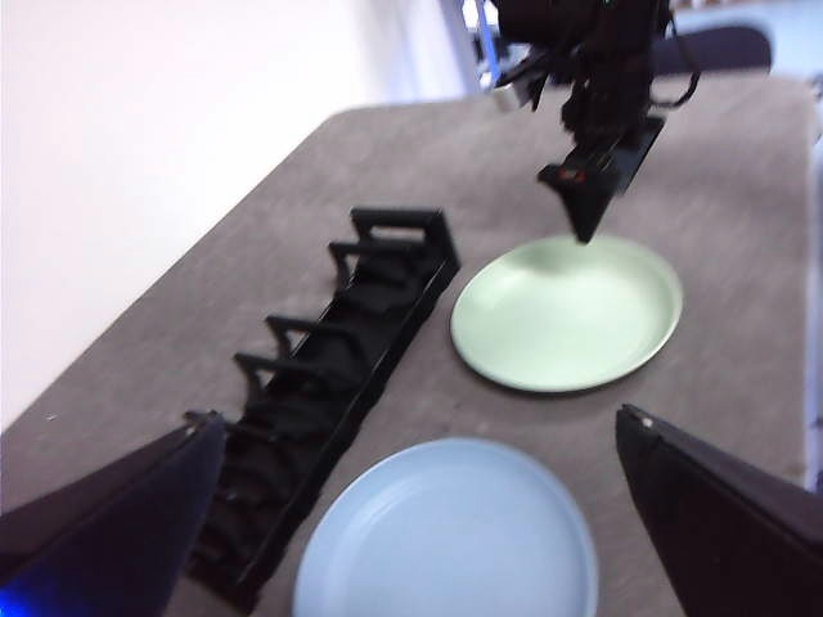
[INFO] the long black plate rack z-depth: 54 cm
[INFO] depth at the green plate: 55 cm
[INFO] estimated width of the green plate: 20 cm
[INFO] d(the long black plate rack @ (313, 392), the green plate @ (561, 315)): 24 cm
